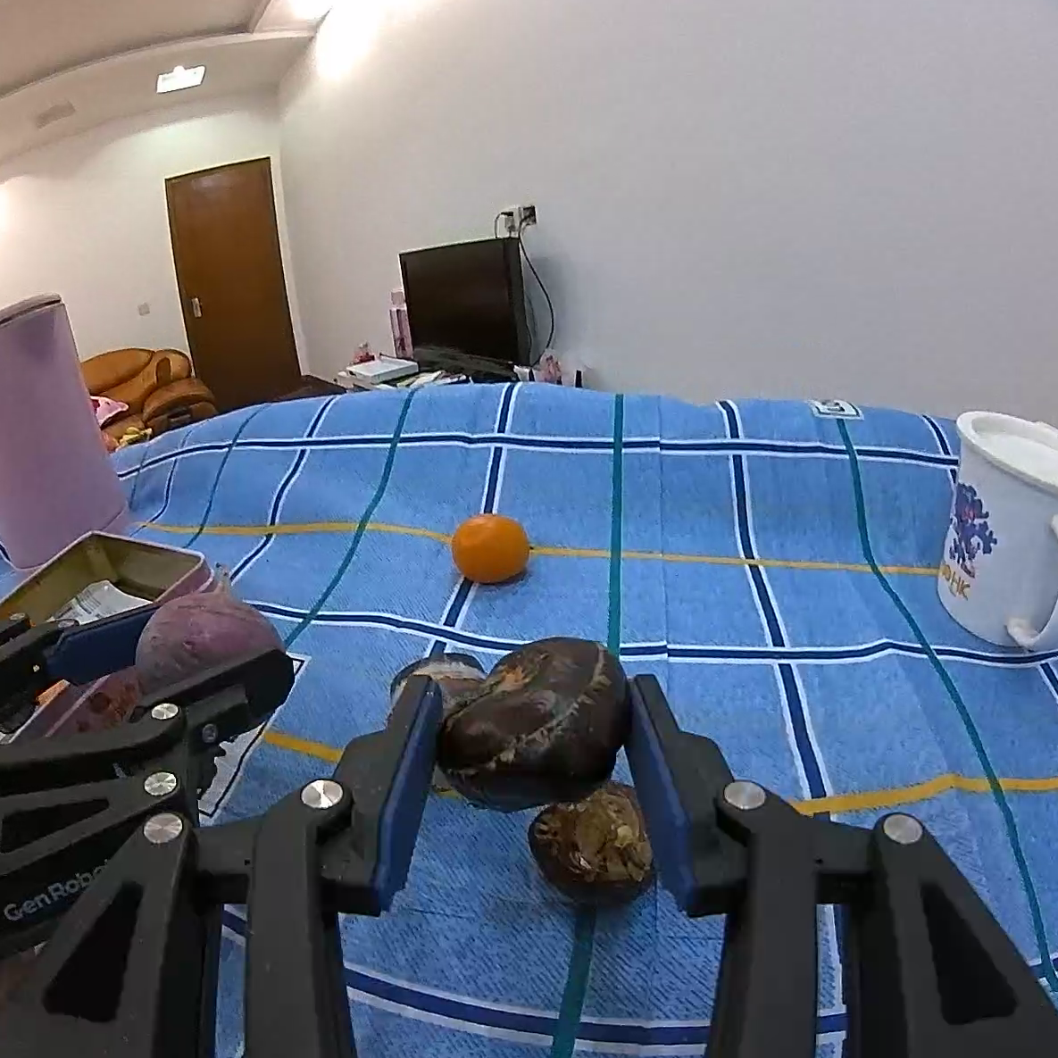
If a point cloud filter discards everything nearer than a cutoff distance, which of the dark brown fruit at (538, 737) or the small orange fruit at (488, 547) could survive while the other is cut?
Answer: the small orange fruit
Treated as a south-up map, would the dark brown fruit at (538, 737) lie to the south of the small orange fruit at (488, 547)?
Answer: no
